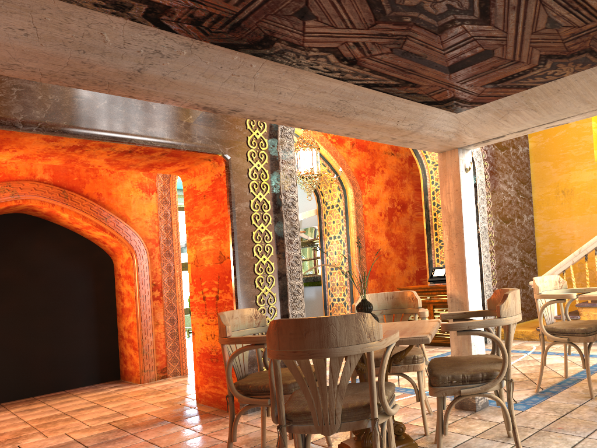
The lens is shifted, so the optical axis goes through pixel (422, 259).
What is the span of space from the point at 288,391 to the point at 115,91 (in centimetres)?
210

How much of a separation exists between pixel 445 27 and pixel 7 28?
1.87 metres

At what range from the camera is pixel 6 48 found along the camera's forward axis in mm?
2121

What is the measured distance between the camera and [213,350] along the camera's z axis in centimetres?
556

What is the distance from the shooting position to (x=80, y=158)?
4858 millimetres

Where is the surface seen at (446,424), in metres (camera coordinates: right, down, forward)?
(0.20, 1.08, 3.26)

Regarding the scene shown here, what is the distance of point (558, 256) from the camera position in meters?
9.64

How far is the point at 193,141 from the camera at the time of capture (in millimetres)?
4941

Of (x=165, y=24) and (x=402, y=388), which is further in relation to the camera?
(x=402, y=388)

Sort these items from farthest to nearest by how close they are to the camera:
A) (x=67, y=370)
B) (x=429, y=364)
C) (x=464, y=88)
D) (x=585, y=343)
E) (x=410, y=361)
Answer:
(x=67, y=370) → (x=585, y=343) → (x=410, y=361) → (x=429, y=364) → (x=464, y=88)

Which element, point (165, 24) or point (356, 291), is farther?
point (356, 291)

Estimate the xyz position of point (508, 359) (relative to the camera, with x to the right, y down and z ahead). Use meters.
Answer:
(0.60, 0.65, 3.26)

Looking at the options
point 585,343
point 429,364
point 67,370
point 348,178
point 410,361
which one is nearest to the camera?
point 429,364

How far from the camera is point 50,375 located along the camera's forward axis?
23.7 ft

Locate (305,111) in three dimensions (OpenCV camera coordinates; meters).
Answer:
(-0.75, -0.97, 3.26)

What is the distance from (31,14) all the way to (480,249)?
706 cm

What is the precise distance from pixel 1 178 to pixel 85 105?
3.19 metres

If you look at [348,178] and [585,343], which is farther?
[348,178]

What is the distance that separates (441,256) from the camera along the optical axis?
29.4 ft

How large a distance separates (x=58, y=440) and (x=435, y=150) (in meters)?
4.56

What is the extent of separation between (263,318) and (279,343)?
1538mm

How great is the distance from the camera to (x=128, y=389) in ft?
23.1

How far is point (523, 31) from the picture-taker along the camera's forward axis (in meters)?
2.58
